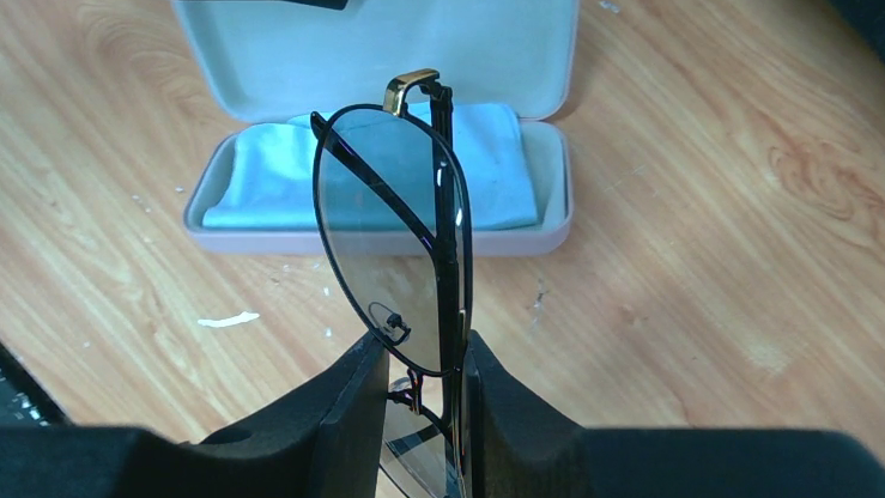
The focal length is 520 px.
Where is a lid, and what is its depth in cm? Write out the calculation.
Pixel: (294, 60)
Opposite edges: (196, 57), (571, 52)
Span in pixels = √((571 − 196)² + (57 − 52)²) = 375 px
True span ≈ 16.1 cm
Depth = focal length × true span ÷ span in pixels = 520 × 16.1 ÷ 375 = 22.3 cm
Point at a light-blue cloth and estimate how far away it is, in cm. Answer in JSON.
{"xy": [266, 201], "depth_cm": 22.8}
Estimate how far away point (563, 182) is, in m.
0.220
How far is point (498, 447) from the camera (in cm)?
6.9
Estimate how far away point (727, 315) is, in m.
0.238
